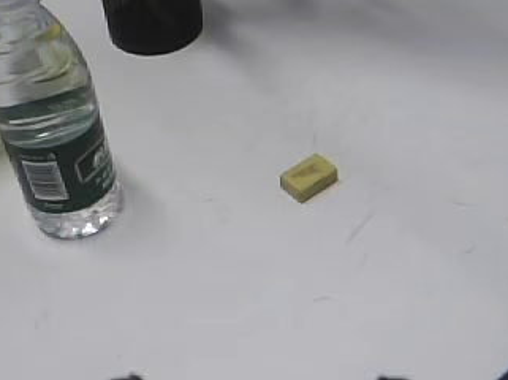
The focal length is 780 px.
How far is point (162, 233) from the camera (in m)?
0.48
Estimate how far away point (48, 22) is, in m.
0.40
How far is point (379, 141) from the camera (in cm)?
52.7
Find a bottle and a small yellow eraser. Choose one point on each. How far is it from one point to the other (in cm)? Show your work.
Bottle: at (41, 102), depth ≈ 41.4 cm
Small yellow eraser: at (312, 174), depth ≈ 49.3 cm
Offset across the image ≈ 15.5 cm
Depth offset = 49.3 - 41.4 = 7.9 cm
Distance = √(offset across the image² + depth offset²) = √(15.5² + 7.9²) = 17.4 cm
